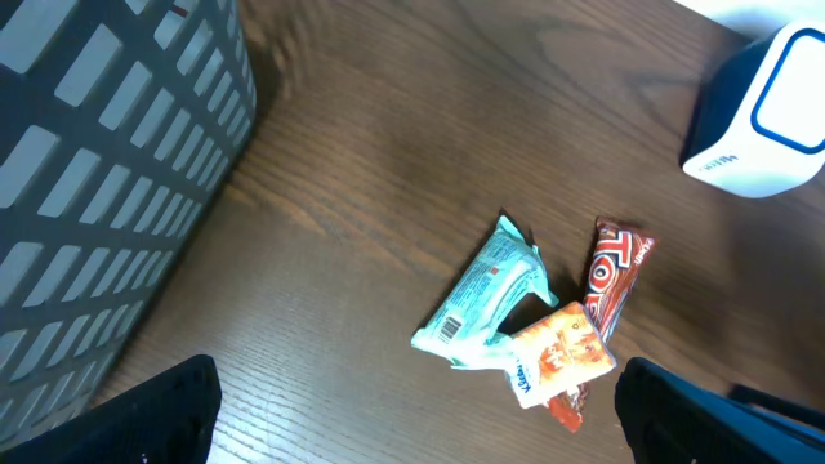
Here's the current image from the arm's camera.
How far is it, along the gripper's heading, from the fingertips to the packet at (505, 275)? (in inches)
7.8 inches.
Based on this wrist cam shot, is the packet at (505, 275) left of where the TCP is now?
No.
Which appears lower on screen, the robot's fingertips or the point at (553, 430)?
The point at (553, 430).
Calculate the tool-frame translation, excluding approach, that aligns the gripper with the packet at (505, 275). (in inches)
Right by 2.7 inches / down by 3.7 inches.
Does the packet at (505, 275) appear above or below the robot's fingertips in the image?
Above.
